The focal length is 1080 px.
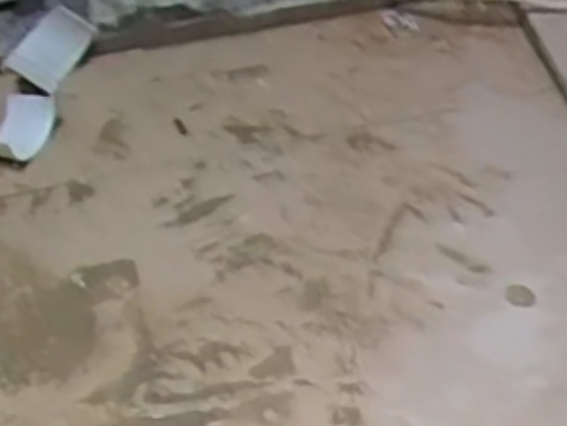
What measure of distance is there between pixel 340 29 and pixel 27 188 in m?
0.31

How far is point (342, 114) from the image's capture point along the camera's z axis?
3.038 feet

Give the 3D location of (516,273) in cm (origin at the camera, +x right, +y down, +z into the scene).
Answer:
(17.7, 4.6, 80.6)

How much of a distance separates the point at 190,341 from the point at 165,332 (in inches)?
0.83

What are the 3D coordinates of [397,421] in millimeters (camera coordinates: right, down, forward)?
(78, 143, 731)

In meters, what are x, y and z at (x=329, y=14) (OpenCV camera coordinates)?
(0.042, -0.184, 0.997)

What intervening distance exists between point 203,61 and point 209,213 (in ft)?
0.56

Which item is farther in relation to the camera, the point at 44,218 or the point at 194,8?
the point at 194,8

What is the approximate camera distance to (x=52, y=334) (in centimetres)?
80.9

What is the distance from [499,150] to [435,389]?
23.9 cm

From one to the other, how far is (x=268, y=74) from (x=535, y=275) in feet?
1.05

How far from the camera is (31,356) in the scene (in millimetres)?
798

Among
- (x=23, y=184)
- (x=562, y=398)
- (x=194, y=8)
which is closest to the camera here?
(x=562, y=398)

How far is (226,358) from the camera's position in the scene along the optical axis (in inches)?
30.76

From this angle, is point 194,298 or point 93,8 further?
point 93,8

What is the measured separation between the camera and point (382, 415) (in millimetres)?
735

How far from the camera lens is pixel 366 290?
0.80 meters

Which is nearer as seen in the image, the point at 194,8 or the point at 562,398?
the point at 562,398

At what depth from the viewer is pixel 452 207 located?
85.2cm

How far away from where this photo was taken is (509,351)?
76.3 cm

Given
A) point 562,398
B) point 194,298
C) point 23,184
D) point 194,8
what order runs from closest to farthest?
1. point 562,398
2. point 194,298
3. point 23,184
4. point 194,8

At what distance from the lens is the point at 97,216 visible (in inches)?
34.14

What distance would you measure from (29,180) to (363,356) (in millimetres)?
330
